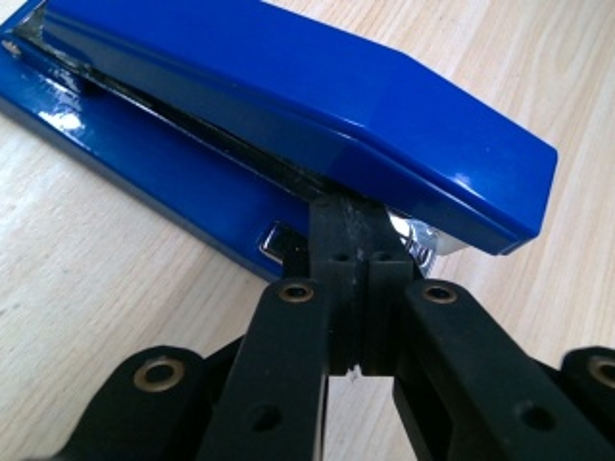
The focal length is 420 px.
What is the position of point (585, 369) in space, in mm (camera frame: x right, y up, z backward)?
(40, -20, -58)

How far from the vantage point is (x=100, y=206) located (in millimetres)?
113

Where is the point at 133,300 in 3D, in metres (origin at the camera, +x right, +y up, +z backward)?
(-0.046, -0.018, -0.110)

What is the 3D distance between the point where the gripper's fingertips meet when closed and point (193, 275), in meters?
0.045

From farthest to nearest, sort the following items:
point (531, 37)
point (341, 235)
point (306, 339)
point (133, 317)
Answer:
point (531, 37) → point (133, 317) → point (341, 235) → point (306, 339)

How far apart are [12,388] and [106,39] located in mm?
82

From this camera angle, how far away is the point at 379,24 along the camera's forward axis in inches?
6.28

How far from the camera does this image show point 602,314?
0.520ft

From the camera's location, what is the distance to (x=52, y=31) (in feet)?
0.326

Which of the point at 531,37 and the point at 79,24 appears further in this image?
the point at 531,37

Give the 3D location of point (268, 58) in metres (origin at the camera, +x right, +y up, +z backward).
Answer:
(-0.008, 0.034, -0.082)

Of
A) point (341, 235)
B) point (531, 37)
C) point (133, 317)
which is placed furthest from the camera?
point (531, 37)

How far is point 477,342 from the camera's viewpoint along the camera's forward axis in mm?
61

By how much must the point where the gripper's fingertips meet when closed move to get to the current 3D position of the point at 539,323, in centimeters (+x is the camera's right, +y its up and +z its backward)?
(7.2, -3.2, -3.7)

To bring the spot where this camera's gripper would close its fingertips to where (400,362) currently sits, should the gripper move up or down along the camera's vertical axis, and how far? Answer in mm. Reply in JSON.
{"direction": "down", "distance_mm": 23}

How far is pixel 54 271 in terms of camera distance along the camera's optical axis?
0.348ft

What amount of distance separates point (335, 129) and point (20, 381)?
0.093m

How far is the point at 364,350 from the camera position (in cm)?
8.2

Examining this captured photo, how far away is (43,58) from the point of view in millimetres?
103

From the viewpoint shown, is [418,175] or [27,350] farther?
[27,350]

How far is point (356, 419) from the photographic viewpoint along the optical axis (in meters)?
0.120

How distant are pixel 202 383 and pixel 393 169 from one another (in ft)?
0.166

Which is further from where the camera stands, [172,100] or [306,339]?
[172,100]

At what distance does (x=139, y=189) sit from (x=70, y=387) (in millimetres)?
52

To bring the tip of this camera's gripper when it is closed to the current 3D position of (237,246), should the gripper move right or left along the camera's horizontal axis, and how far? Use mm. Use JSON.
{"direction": "left", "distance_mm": 30}

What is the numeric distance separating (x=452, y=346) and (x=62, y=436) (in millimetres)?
93

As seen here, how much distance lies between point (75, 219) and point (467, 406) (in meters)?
0.103
